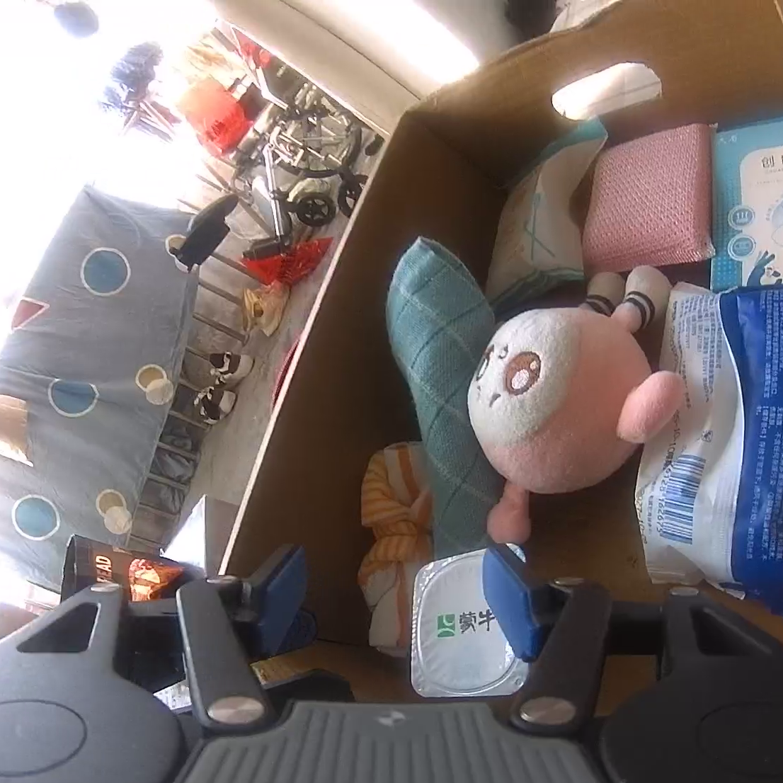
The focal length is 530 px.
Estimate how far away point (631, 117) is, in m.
0.275
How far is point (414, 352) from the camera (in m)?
0.290
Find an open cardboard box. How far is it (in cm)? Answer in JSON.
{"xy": [314, 353], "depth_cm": 32.0}
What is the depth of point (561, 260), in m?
0.289
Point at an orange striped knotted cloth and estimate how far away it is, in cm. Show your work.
Location: (392, 539)
Edge pixels: (390, 655), (399, 442)
Apparent span = √((399 - 390)² + (655 - 442)²) = 213 px
Real span ≈ 13.1 cm
Depth = focal length × real span / apparent span = 530 × 13.1 / 213 = 32.6 cm
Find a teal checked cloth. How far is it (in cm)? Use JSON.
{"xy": [442, 353], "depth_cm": 28.1}
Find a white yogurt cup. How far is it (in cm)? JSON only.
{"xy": [456, 638], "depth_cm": 22.6}
